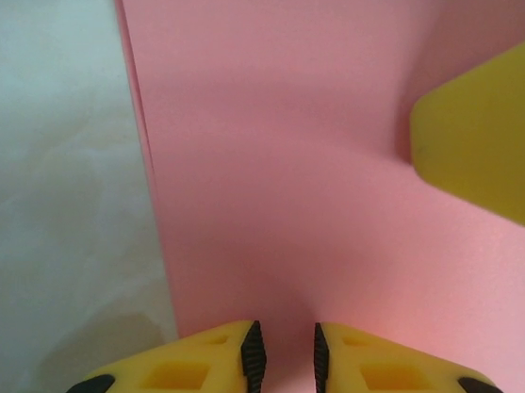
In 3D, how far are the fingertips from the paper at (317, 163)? approx 4.6 centimetres
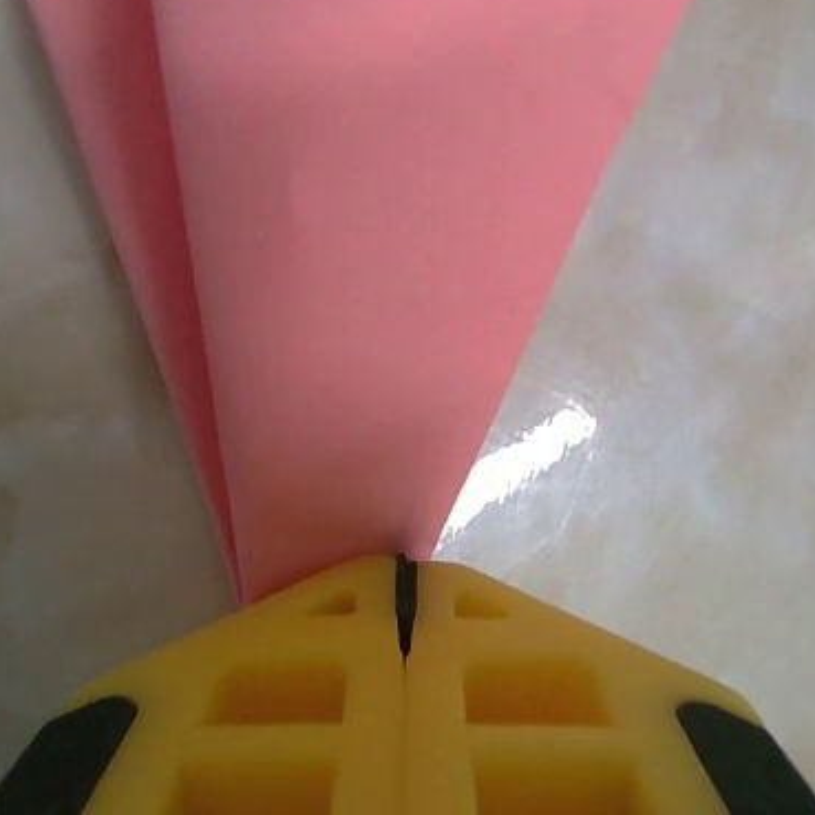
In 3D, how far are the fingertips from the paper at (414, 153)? approx 4.9 centimetres
